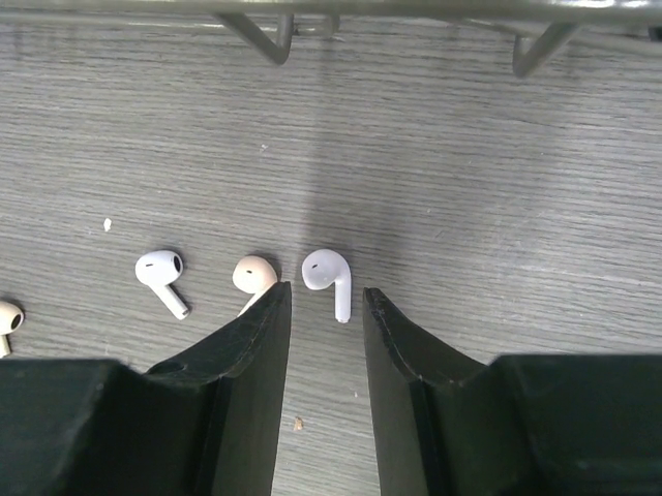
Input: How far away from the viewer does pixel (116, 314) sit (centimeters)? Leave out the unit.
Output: 18.6
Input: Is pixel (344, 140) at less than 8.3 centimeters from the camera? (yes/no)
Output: no
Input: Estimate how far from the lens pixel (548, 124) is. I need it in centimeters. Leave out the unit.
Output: 14.2
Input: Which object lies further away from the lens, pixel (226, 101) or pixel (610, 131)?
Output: pixel (226, 101)
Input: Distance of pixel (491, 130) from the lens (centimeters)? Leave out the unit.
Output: 14.6
